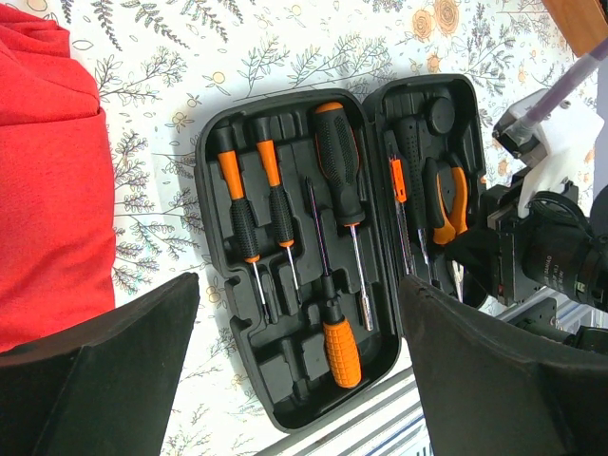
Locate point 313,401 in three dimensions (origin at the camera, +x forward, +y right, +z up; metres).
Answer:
(0.311, 0.007, -0.142)

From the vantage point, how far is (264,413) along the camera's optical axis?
31.1 centimetres

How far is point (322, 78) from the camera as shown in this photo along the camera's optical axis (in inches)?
11.97

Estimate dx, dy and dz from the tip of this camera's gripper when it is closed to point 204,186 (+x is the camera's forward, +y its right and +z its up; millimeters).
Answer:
(88, -61, 49)

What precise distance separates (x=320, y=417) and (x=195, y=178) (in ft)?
0.701

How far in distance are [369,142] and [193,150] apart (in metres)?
0.138

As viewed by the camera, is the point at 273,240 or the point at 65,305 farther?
the point at 273,240

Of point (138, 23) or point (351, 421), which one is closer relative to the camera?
point (138, 23)

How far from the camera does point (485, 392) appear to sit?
78 mm

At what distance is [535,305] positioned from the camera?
0.538m

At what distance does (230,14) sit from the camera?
258 millimetres

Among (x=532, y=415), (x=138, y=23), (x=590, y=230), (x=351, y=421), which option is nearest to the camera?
(x=532, y=415)

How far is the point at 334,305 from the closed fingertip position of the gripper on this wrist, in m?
0.162

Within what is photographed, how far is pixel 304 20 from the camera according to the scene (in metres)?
0.289

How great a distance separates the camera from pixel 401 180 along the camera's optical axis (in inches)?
12.93

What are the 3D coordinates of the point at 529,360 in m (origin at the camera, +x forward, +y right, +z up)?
(0.065, 0.040, -0.023)

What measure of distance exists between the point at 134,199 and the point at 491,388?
0.227 m

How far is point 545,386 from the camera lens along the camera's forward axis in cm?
5.9

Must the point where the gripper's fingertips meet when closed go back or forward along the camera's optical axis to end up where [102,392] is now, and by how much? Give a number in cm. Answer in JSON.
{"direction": "back", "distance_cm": 7.0}

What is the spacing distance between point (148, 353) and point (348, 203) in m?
0.218

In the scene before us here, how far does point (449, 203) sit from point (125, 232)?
1.007 feet

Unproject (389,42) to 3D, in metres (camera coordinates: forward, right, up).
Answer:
(0.339, 0.078, 0.177)

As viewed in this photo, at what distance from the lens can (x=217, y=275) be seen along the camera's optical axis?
0.274 m

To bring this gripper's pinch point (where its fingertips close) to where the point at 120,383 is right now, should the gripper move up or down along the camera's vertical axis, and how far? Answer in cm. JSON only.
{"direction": "down", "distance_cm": 1.7}

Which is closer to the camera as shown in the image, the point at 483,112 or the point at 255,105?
the point at 255,105

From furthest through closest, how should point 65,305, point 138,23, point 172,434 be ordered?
point 172,434 → point 138,23 → point 65,305

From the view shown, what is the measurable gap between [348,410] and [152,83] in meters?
0.332
